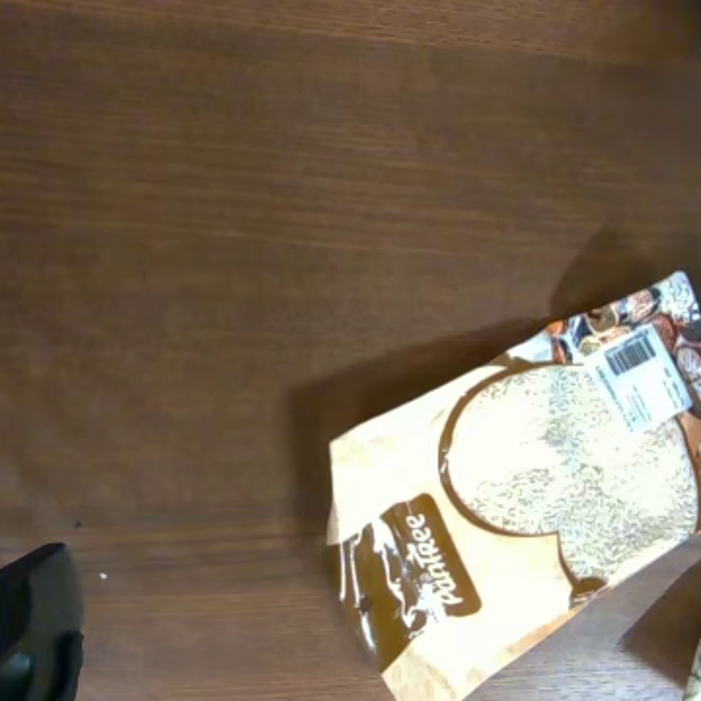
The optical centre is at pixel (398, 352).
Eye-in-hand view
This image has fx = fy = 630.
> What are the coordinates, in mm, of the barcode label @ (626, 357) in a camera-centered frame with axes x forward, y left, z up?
(333, -120, -3)
